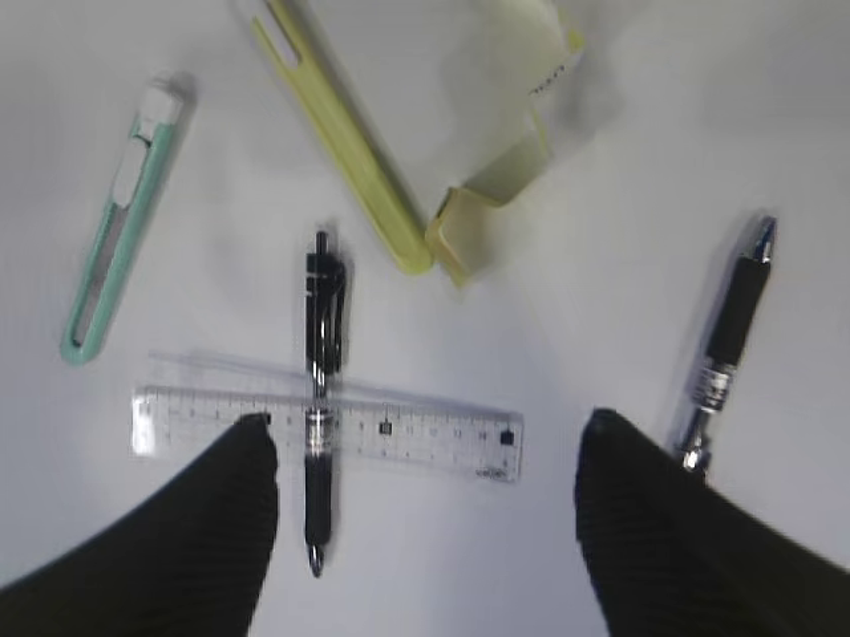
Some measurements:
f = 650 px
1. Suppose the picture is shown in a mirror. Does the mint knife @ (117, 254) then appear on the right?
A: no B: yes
B
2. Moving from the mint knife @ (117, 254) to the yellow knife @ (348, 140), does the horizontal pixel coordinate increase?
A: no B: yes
B
